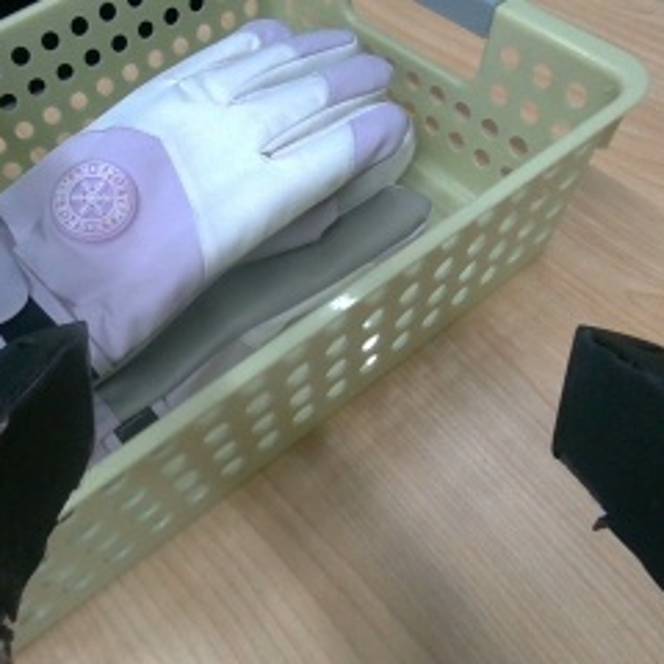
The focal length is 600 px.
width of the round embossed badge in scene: 0.03 meters
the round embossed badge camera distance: 0.21 meters
